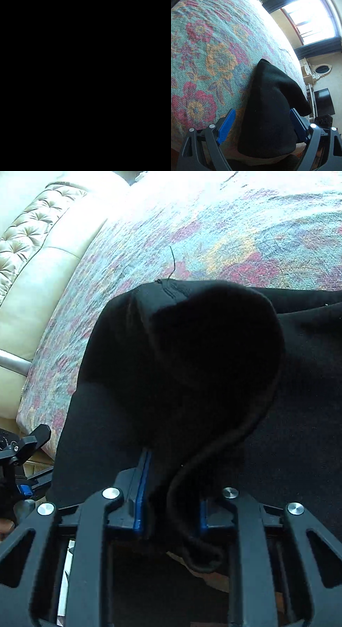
Estimate the distance from the camera to the dark screen @ <324, 101>. Give it in metres. 1.5m
How far back from the lens is the dark curtain @ <319, 47>? Give it in metres. 2.2m
I'd like the distance from the camera to point <329, 111>. Give it in metres. 1.3m
Which one is less deep in the scene, point <314, 46> or point <241, 64>? point <241, 64>
Depth estimate for point <202, 74>, please. Give it in metres. 0.1m
What's the distance from my viewpoint to point <308, 62>? Give it in metres. 2.7m
How far apart are the dark curtain @ <319, 47> and the dark screen @ <324, 101> in real space, point to point? Give it in metres. 2.2m
